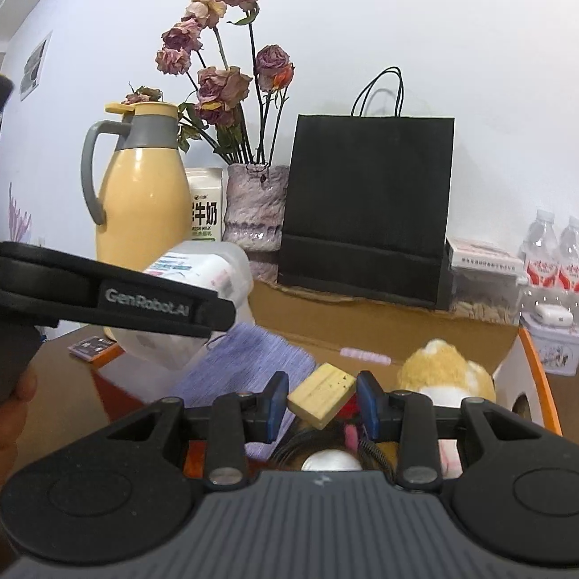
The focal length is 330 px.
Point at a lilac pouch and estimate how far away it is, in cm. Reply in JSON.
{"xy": [242, 360], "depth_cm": 26.7}
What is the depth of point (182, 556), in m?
0.034
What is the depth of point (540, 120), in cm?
41.0
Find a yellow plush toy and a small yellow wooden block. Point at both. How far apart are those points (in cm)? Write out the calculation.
Yellow plush toy: pixel (437, 373), depth ≈ 21.7 cm
Small yellow wooden block: pixel (326, 390), depth ≈ 13.9 cm
Gap in the image plane ≈ 7.8 cm
Depth gap = 21.7 − 13.9 = 7.8 cm
Straight-line distance = √(gap in the image plane² + depth gap²) = √(7.8² + 7.8²) = 11.0 cm
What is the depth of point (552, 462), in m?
0.050
